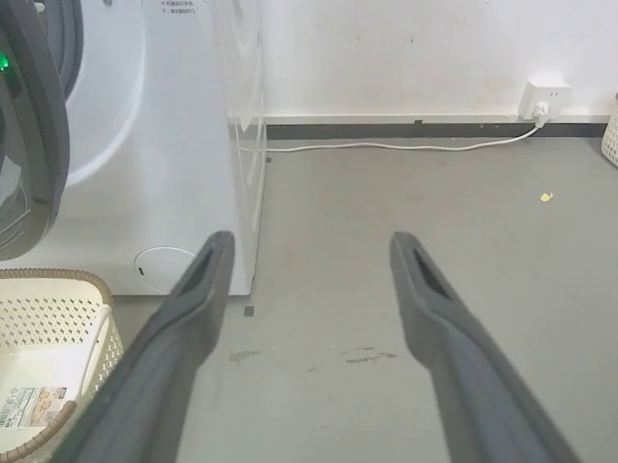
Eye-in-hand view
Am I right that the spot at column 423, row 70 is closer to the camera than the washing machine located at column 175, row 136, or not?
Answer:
No.
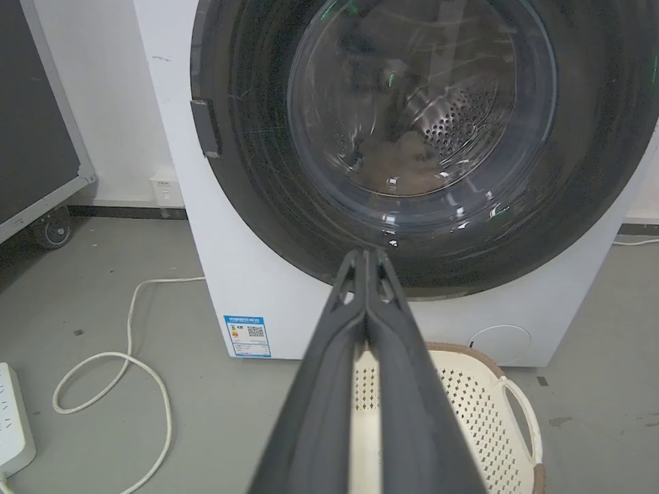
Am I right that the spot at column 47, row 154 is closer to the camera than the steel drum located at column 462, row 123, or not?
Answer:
No.
